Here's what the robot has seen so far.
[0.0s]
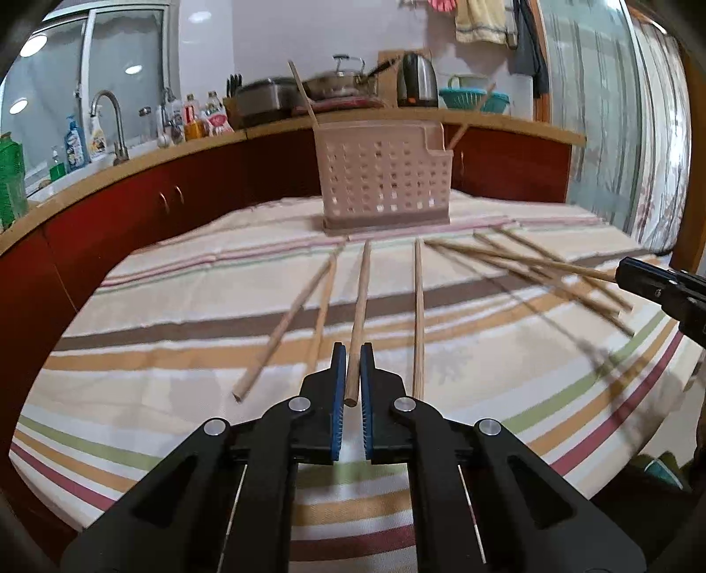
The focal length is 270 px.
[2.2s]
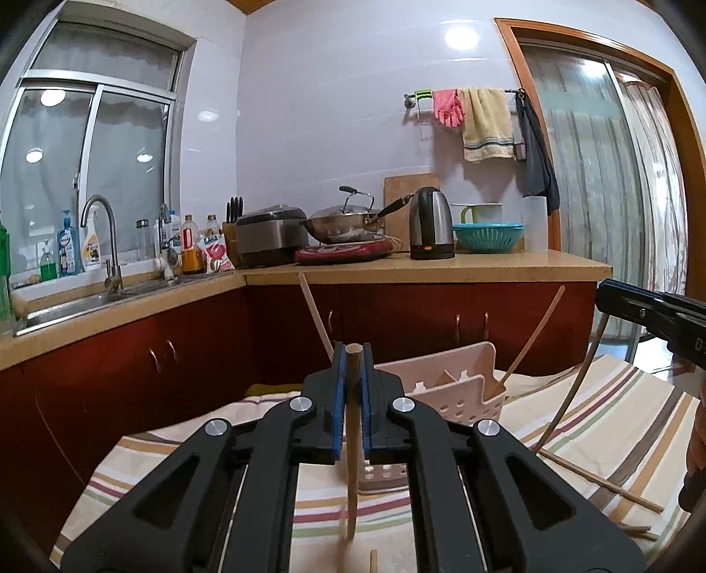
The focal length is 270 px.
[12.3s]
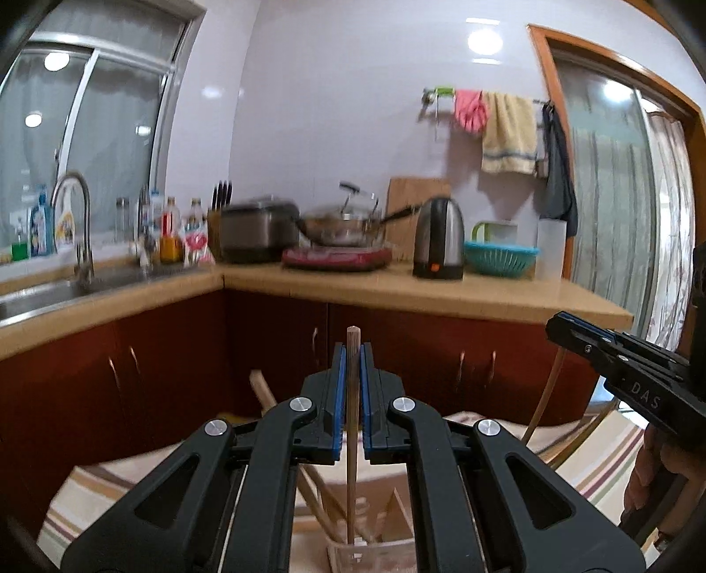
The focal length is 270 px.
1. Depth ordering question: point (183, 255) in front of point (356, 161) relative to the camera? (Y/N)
Y
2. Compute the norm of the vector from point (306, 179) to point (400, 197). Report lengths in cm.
~47.3 centimeters
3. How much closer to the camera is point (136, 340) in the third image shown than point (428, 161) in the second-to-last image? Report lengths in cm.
65.4 centimeters
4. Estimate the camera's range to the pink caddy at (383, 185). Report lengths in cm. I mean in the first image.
~33.2 centimeters
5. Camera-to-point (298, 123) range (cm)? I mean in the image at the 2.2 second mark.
~132.1 centimeters
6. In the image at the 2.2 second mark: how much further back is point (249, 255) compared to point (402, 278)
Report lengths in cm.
~33.1 centimeters
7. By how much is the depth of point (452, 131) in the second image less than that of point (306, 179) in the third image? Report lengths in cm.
17.6 centimeters
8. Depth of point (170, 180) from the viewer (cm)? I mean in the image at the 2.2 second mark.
~116.5 centimeters
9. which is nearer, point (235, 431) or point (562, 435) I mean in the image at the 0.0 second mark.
Point (235, 431)
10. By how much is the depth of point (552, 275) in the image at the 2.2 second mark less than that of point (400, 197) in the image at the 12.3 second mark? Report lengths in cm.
53.1 centimeters
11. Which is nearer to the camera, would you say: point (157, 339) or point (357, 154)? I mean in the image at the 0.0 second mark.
Point (157, 339)
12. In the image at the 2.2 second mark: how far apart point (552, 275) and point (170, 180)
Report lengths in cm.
~170.9 centimeters
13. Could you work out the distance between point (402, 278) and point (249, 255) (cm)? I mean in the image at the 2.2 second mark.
~63.9 centimeters
